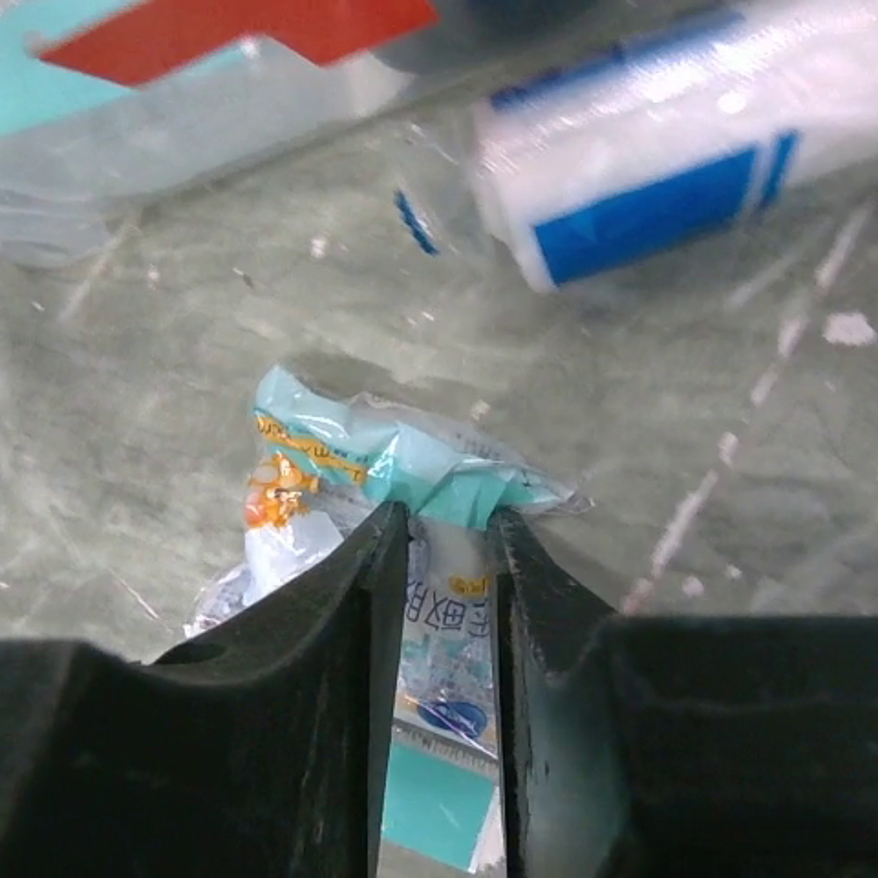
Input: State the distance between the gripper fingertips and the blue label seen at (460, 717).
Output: Around 47 mm, I'd say.
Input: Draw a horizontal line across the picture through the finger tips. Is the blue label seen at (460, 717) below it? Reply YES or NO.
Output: YES.
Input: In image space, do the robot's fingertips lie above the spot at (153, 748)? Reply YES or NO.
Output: YES.
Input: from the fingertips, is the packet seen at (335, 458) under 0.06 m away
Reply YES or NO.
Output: YES
